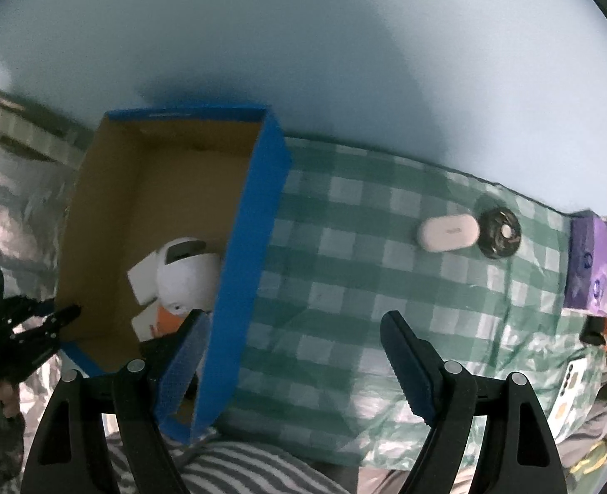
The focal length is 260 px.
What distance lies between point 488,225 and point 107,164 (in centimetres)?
46.8

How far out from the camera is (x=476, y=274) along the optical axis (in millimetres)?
253

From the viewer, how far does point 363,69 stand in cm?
16.5

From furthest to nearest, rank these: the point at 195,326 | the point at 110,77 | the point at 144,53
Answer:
the point at 110,77 → the point at 144,53 → the point at 195,326

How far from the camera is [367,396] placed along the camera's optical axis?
25.8 cm

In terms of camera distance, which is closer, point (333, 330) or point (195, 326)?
point (195, 326)

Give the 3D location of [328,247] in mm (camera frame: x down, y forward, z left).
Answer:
(0, 280, -27)

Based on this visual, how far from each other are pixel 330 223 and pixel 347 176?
59 mm

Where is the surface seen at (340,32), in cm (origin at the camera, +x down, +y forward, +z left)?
(-14.9, 13.1, -2.7)

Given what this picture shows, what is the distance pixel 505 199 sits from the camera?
25.2 cm

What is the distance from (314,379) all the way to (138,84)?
409mm

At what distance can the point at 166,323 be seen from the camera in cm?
26.4

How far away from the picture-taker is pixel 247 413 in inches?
10.71

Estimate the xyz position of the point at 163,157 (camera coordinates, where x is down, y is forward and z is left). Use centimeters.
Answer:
(-13.0, 31.7, 20.3)

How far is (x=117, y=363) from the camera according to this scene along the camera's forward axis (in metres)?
0.239

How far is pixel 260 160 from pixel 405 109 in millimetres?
141

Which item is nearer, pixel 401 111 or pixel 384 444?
pixel 401 111

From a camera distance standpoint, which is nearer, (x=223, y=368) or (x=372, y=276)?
(x=223, y=368)

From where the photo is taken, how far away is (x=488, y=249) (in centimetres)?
23.9

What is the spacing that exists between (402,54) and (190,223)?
292 millimetres

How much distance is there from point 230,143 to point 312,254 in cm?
15.6

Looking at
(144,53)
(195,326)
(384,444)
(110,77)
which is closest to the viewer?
(195,326)

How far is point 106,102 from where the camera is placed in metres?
0.250
